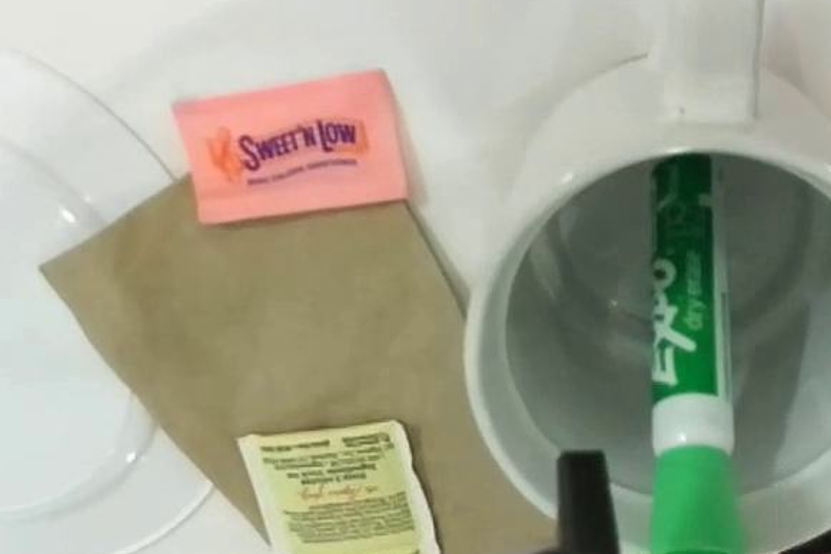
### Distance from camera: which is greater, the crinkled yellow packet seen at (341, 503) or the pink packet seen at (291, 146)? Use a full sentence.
Depth comparison of the crinkled yellow packet seen at (341, 503) and the pink packet seen at (291, 146): the farther is the crinkled yellow packet.

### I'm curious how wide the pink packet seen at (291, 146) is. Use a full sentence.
A grasp on the pink packet seen at (291, 146) requires a jaw opening of about 3.5 cm.

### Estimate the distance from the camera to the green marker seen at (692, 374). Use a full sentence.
The green marker seen at (692, 374) has a depth from the camera of 21.9 cm.

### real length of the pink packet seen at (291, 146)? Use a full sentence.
Taking its longest dimension, the pink packet seen at (291, 146) measures about 6.1 cm.

